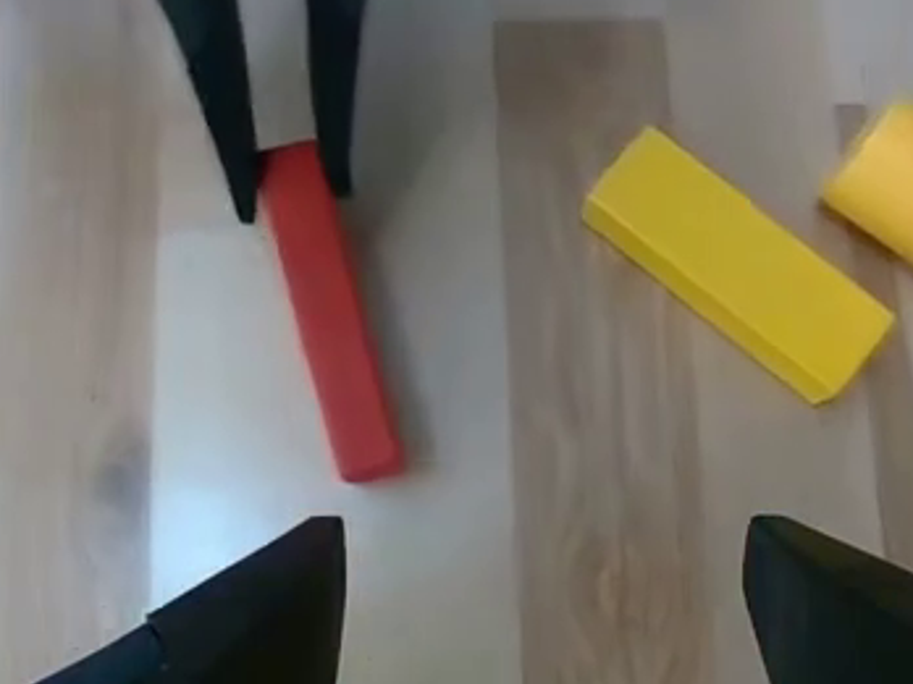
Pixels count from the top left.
Q1. To crop away whatever lies beyond the yellow block at pixel (686,226), on the side opposite the red block at pixel (303,203), which edge of the image would you trim, left or right?
A1. right

Q2. If the yellow block at pixel (686,226) were turned to face the red block at pixel (303,203), would it be facing to the left or right in the photo?
A2. left

